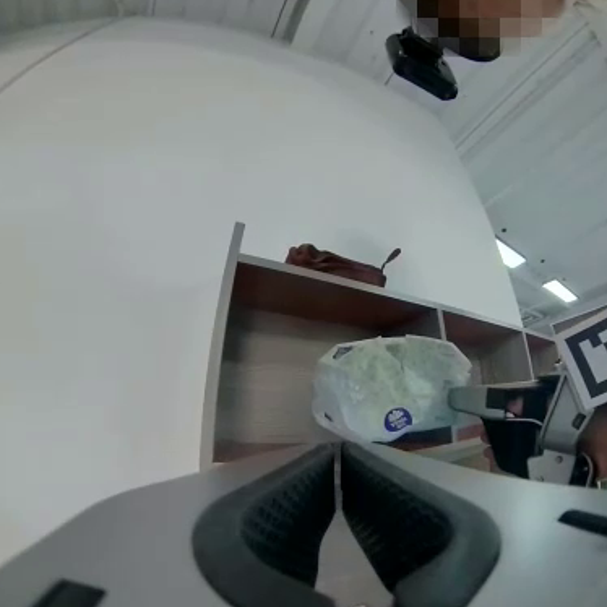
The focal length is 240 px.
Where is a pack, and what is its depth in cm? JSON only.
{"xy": [390, 385], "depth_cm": 24.1}
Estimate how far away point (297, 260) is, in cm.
29.3
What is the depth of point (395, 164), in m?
0.757
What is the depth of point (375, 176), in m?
0.673
